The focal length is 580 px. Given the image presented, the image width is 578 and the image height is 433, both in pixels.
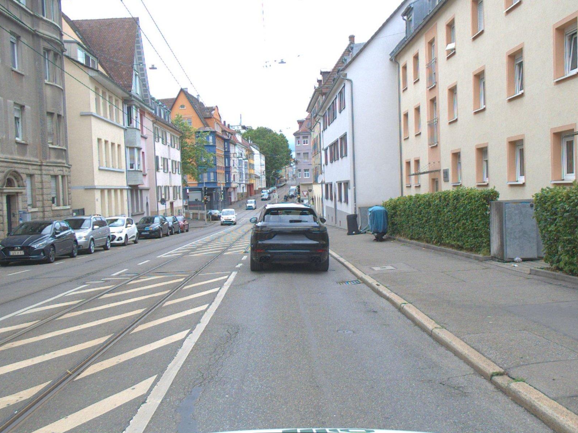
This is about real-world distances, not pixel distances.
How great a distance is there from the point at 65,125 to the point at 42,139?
11.4ft

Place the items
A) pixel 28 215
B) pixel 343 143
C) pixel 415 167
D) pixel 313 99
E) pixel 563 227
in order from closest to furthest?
pixel 563 227
pixel 28 215
pixel 415 167
pixel 343 143
pixel 313 99

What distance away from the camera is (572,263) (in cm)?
961

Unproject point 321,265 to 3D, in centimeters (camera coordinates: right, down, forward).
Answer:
(79, 114, 1415)

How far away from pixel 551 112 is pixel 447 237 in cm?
434

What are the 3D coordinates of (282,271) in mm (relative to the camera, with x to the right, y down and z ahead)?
(-167, 1293, 14369)

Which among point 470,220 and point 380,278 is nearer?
point 380,278

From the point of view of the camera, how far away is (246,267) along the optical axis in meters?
15.4

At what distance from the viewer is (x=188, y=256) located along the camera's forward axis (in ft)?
69.9

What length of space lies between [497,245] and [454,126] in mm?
11978

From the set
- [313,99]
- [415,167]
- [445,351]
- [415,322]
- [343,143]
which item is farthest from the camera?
[313,99]

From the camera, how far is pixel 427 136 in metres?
28.6

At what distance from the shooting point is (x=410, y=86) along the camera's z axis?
105 feet

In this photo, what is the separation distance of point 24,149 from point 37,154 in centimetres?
158

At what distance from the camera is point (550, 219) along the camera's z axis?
10274 mm

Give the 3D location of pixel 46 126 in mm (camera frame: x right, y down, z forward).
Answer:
(-12897, -4543, 31205)

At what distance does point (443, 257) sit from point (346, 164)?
22119 mm

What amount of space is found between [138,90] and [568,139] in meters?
43.4

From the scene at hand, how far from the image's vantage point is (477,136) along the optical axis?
850 inches

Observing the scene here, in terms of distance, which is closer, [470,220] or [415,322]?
[415,322]

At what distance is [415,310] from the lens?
8151 millimetres

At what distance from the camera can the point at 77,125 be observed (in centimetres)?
3808

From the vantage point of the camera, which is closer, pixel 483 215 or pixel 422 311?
pixel 422 311
